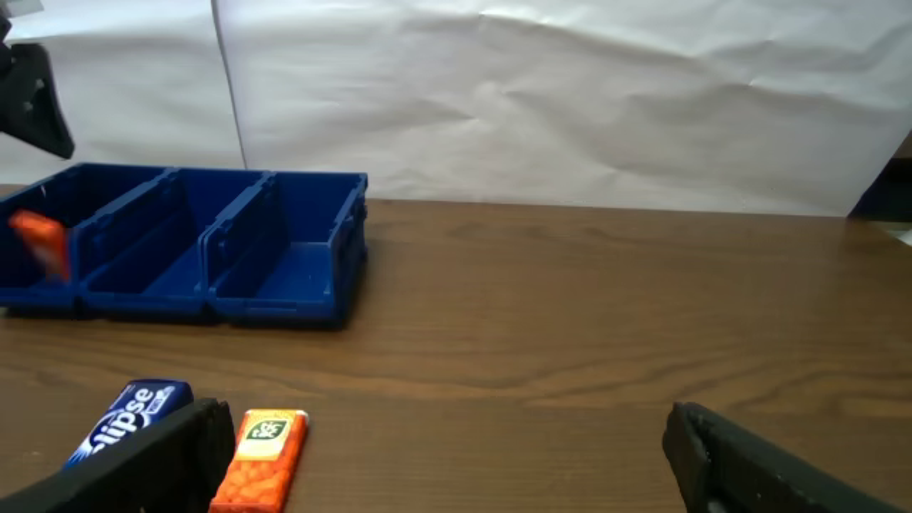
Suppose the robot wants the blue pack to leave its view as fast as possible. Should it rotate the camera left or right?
right
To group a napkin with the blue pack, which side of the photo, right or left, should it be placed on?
left
